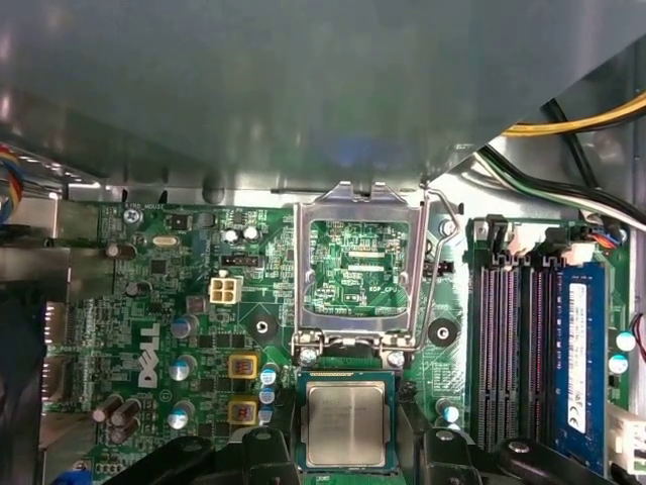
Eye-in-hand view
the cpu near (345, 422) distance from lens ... 5.9 in.
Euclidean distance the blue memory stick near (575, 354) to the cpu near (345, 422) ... 3.5 in.
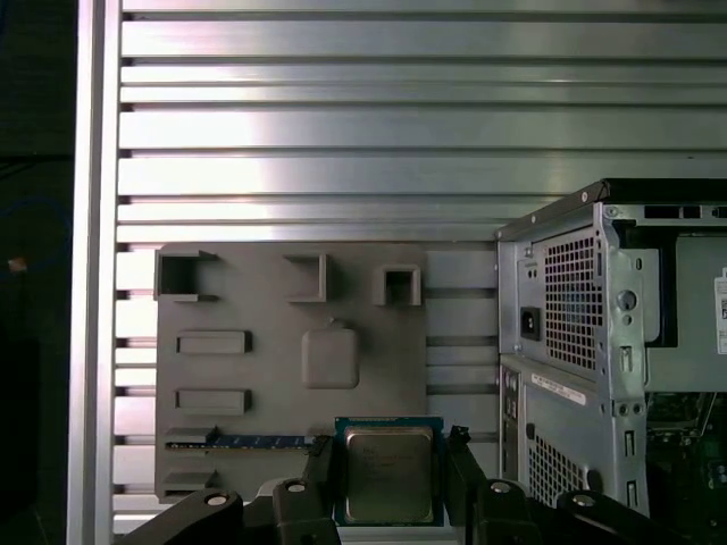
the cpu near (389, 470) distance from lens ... 5.9 in.
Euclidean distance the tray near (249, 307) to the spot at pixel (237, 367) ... 2.0 in.
